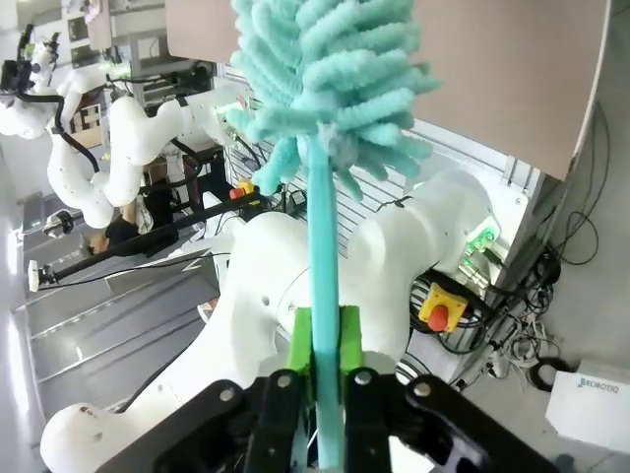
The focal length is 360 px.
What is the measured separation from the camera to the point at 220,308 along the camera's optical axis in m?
0.390

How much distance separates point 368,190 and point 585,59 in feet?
1.829

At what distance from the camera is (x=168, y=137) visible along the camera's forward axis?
93.4 cm

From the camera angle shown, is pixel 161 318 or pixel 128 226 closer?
pixel 128 226

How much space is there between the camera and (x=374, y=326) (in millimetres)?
359

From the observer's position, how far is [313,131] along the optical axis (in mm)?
116

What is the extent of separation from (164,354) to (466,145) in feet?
10.457

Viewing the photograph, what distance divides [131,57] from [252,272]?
223.8 centimetres

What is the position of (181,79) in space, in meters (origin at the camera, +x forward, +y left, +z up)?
(2.312, 0.987, 1.218)

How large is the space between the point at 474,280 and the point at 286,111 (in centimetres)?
54.9

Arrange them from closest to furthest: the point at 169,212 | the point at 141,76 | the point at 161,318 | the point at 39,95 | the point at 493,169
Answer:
the point at 493,169 → the point at 39,95 → the point at 141,76 → the point at 169,212 → the point at 161,318

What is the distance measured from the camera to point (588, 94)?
26.2 cm

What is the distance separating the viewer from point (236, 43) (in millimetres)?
707

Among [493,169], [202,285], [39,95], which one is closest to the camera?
[493,169]

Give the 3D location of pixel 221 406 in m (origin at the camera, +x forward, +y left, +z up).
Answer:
(0.091, 0.026, -0.046)

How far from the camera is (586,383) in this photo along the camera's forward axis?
101.3 cm

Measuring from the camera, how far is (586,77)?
10.08 inches

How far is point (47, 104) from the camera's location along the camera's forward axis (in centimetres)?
74.1

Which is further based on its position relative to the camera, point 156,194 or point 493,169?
point 156,194

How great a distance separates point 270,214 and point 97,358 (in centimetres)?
329.6

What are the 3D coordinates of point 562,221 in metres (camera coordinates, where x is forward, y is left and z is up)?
(1.044, -0.880, 0.080)

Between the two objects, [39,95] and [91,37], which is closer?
[39,95]

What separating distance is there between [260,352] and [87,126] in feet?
10.657
